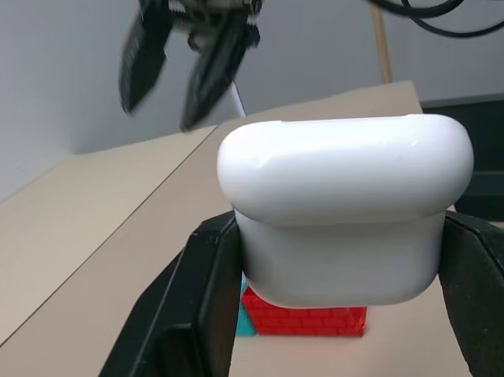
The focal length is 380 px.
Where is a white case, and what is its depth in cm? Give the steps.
Location: (345, 215)
Opposite edges: (235, 217), (448, 207)
Size in the image = √((448 − 235)² + (217 − 207)²) = 213 px
Actual size ≈ 4.5 cm
Depth = focal length × actual size / size in the image = 380 × 4.5 / 213 = 8.0 cm
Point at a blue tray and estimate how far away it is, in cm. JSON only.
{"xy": [247, 321], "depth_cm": 23.9}
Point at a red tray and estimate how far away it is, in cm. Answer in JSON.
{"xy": [307, 317], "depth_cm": 22.5}
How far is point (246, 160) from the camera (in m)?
0.07
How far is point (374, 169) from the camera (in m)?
0.07
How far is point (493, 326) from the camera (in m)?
0.07
